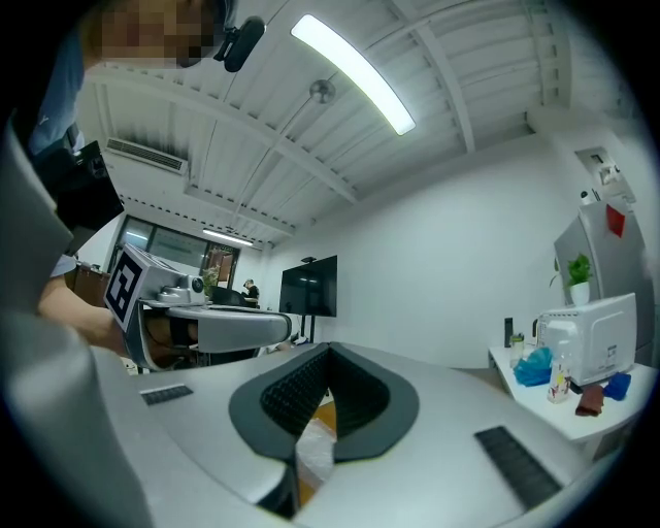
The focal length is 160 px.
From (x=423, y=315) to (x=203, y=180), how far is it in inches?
135.57

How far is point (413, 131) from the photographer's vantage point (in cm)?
123.2

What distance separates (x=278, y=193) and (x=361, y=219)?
1396mm

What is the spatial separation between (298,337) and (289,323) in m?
1.959

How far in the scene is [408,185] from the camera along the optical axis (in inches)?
64.46

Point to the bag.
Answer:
(315, 454)

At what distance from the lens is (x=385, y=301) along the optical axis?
1540 millimetres

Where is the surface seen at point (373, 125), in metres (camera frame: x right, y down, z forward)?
(0.454, -1.402, 1.252)

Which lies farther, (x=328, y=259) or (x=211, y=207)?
(x=211, y=207)

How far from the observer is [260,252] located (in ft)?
13.743

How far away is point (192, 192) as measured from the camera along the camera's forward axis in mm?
1993

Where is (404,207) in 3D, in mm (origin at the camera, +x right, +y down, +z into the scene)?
(864, -624, 1626)

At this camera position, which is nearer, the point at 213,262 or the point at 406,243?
the point at 406,243

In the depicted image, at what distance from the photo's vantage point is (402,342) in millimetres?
1283

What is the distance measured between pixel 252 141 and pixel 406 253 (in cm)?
215.9

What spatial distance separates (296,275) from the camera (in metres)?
2.157

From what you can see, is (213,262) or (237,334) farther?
(213,262)

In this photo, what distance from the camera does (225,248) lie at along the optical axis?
144.32 inches
